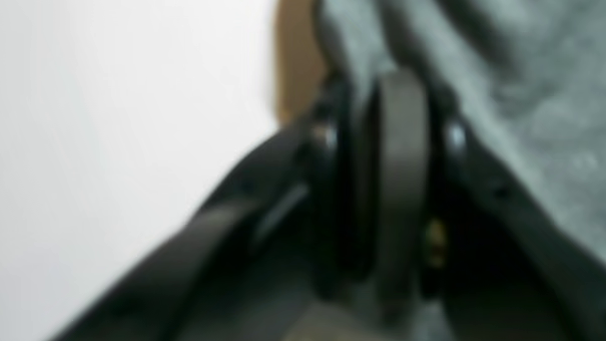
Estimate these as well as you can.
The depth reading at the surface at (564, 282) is 6.4cm.
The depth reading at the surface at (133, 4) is 11.9cm.
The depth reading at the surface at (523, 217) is 7.6cm.
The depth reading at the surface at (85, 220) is 11.9cm.
